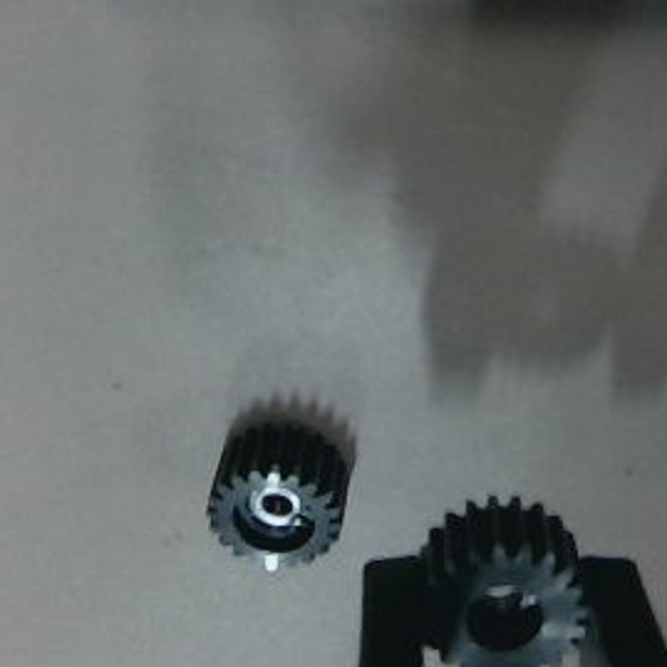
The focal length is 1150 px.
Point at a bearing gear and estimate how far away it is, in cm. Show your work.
Position in the image: (499, 561)
Endpoints: (435, 595), (576, 582)
Size in pixels = √((576 - 435)² + (595 - 582)²) = 142 px
Actual size ≈ 1.8 cm
Depth = focal length · actual size / size in pixels = 1150 · 1.8 / 142 = 14.6 cm
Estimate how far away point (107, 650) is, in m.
0.214
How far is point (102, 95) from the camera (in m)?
0.159
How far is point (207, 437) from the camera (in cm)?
18.8
